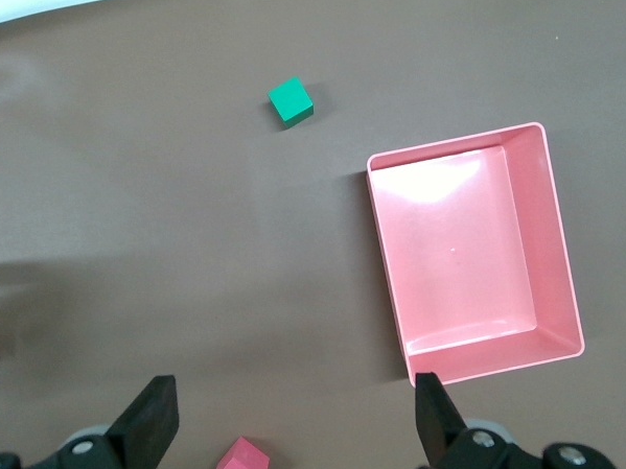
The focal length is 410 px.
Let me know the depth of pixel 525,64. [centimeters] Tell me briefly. The distance from the camera to pixel 525,64 is 62.1 cm.
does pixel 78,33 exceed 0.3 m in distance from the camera Yes
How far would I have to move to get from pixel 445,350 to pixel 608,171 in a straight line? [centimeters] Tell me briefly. The vector from pixel 445,350 to pixel 608,171 has a length of 38.4 cm.
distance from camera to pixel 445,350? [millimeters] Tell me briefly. Along the camera's viewing axis, pixel 445,350 is 631 mm out.
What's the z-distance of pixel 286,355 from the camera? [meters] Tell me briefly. Pixel 286,355 lies at roughly 0.646 m from the camera.
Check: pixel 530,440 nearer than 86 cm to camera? Yes
